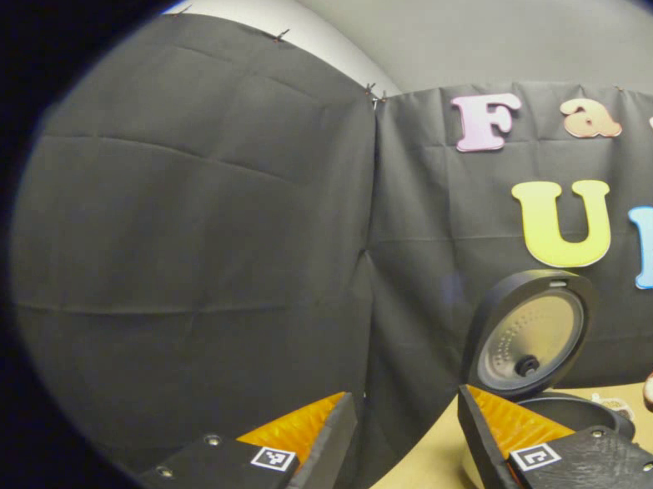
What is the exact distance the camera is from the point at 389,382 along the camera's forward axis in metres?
0.877

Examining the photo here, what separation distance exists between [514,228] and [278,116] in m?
0.886

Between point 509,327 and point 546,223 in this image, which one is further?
point 546,223

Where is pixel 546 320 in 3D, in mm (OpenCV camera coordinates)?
(324, 132, 283)

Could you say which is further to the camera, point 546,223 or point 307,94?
point 307,94

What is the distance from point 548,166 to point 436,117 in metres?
0.542

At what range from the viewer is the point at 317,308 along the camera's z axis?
0.808 m

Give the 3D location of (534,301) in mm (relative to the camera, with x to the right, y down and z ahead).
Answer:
(283, 91, 276)

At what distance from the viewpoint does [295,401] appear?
0.671 meters

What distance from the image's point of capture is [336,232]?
0.916m

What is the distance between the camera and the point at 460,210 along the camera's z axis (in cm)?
82.5

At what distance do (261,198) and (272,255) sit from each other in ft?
0.588

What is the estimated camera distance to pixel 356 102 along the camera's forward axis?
1084 mm

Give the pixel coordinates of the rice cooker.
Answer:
[568,413]

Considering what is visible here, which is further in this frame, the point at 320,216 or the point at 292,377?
the point at 320,216

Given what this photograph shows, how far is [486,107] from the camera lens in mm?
838

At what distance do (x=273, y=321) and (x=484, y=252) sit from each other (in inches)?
27.27

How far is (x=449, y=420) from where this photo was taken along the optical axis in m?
0.485
